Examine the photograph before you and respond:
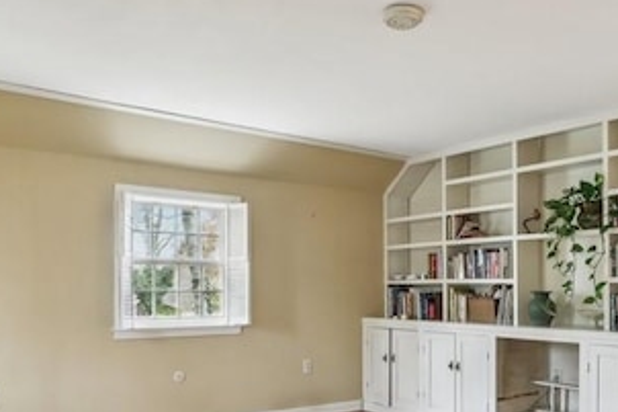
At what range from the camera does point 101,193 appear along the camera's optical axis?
4.97 metres

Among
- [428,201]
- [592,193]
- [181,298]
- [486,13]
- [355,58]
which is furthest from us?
[428,201]

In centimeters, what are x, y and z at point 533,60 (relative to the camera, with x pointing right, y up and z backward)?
(117, 75, -336)

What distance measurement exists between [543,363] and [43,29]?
395cm

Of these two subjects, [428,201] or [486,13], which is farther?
[428,201]

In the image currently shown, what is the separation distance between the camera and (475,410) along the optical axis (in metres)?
4.64

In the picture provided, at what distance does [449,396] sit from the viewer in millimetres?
4897

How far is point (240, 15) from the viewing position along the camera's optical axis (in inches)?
117

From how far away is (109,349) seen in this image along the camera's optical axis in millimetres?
4846

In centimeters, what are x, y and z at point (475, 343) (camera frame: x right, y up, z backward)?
(128, -104, -472)

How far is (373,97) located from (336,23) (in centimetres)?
114

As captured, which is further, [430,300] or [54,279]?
[430,300]

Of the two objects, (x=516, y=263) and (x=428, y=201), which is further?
(x=428, y=201)

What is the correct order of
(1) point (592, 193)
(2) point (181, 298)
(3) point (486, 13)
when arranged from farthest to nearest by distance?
(2) point (181, 298) > (1) point (592, 193) > (3) point (486, 13)

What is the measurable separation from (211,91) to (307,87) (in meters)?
0.59

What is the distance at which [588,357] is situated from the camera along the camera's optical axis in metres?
3.84

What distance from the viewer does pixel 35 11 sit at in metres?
3.05

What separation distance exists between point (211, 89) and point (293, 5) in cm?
132

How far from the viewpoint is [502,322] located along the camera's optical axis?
4.82 metres

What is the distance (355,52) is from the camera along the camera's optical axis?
3339 mm

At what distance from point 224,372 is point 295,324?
29.8 inches

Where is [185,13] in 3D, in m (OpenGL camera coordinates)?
(-0.50, 0.80, -2.99)

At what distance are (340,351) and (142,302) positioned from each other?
1826 mm
